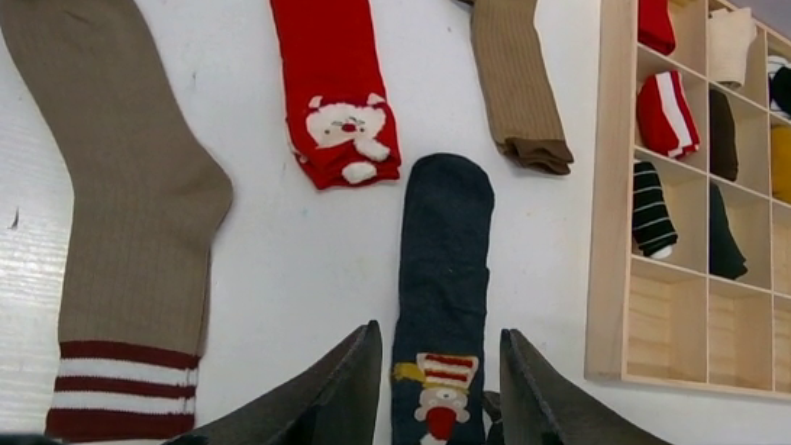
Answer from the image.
<question>To push the brown sock at <152, 197> off the farther of the photo's left and right edges, which side of it do I poke, right or left?</question>
<answer>Left.</answer>
<question>As seen from the camera, a string stretched from the gripper to the brown sock at <152, 197> would run in which direction, right or left?</question>
<answer>Left.</answer>
<question>If this photo were rotated a quarter turn clockwise, which part would the maroon-and-white striped cuff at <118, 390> end up in, bottom or top?</question>
<answer>Top.</answer>
<question>To approach the maroon-and-white striped cuff from its side facing away from the gripper, should you come in from the left or right, in the camera's view?</question>
<answer>Left.</answer>
<question>Sweeping upward from the bottom border of the picture, would the brown sock at <152, 197> be reached after the maroon-and-white striped cuff?</question>
<answer>Yes.</answer>
